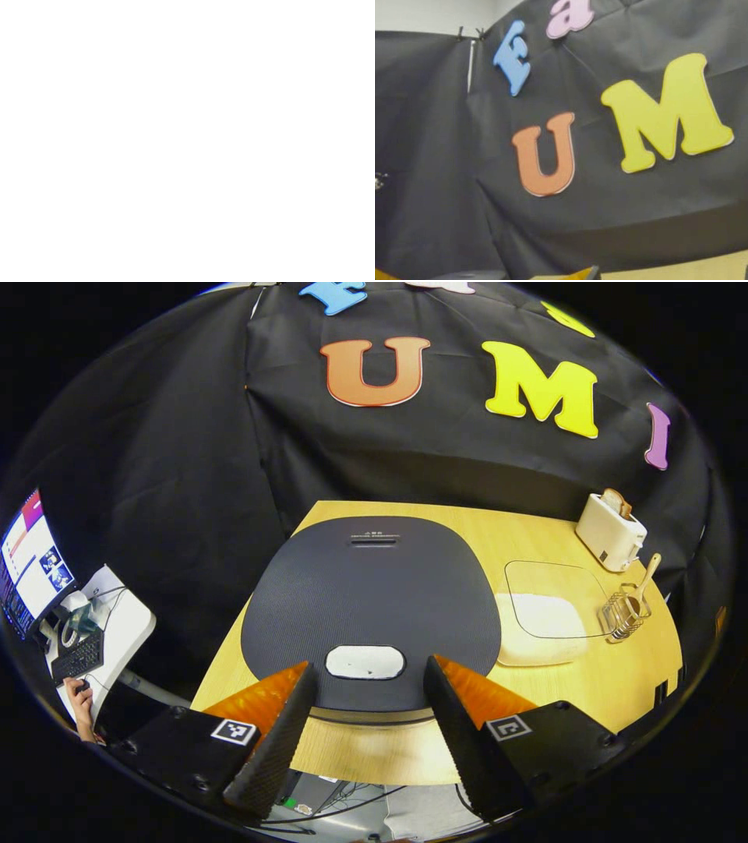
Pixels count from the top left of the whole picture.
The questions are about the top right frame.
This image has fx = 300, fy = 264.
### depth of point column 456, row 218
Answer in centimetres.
About 119.7 cm.

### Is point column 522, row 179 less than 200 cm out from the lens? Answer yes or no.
Yes.

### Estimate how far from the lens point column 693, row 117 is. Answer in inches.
About 29.0 in.

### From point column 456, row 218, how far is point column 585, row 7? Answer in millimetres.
About 1100 mm.

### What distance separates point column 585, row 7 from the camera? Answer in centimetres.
About 107.2 cm.

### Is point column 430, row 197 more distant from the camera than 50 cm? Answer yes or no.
Yes.

